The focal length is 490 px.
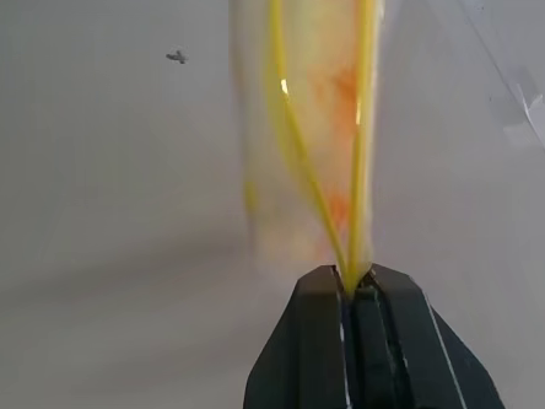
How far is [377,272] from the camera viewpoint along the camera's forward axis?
7.9 cm

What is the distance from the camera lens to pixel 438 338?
66 mm

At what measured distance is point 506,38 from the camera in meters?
0.335

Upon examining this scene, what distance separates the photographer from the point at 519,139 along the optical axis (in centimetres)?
29.4

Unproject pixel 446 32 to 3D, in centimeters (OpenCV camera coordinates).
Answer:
(11.2, -11.1, 31.3)

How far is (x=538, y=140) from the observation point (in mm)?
300

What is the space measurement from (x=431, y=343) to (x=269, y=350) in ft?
0.076

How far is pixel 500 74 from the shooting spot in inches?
12.40

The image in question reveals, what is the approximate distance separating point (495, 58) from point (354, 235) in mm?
292

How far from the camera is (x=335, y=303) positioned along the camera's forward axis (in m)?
0.072

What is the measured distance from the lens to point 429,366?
6.2cm

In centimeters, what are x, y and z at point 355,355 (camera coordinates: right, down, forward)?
(1.2, 2.2, 6.7)

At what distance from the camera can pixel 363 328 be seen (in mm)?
69

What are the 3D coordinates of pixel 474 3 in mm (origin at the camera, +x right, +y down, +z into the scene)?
(142, -141, 340)

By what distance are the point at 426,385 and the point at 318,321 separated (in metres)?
0.018
